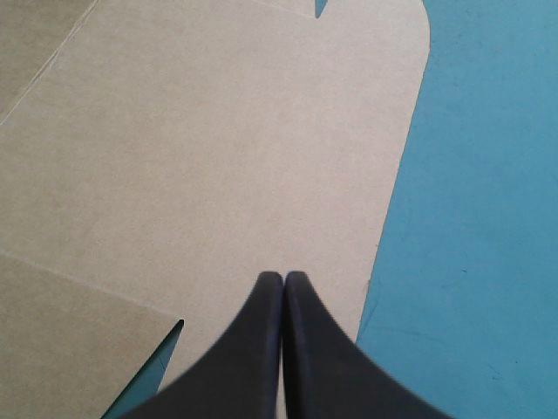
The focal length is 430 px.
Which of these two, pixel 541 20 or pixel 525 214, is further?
pixel 541 20

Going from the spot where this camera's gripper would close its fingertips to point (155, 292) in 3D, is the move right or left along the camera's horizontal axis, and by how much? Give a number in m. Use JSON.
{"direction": "left", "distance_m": 0.075}

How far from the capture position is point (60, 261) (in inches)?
10.55

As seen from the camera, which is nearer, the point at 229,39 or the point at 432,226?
the point at 432,226

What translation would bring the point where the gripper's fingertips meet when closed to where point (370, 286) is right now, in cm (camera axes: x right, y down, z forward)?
(5.8, 3.0, 15.3)

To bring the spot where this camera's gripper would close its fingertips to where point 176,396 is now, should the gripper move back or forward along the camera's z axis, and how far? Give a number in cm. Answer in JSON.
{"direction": "back", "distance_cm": 5.8}

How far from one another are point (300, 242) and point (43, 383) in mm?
166

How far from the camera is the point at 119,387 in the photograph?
238 mm

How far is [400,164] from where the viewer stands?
31.8 cm

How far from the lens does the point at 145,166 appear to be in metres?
0.303

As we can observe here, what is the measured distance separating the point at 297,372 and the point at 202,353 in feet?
0.626

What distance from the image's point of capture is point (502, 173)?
321 millimetres

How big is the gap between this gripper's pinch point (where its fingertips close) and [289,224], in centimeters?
16.8

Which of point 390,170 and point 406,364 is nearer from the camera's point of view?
point 406,364

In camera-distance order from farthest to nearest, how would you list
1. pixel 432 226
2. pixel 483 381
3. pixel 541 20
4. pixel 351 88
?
pixel 541 20, pixel 351 88, pixel 432 226, pixel 483 381

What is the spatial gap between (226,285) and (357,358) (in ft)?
0.650

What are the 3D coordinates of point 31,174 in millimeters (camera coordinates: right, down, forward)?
(-166, -10, 293)

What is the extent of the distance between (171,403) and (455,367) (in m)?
0.241

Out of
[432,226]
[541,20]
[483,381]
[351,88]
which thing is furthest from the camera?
[541,20]

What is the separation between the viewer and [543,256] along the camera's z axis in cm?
29.3

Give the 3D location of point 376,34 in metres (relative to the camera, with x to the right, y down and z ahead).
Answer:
(0.086, -0.135, 0.378)

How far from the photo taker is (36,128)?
1.017ft

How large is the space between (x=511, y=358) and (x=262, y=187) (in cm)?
18.7

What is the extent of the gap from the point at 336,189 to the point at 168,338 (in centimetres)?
14.6

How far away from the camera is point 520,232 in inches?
11.81

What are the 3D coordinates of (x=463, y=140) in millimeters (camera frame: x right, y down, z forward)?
(142, -37, 332)

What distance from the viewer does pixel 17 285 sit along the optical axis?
0.259 m
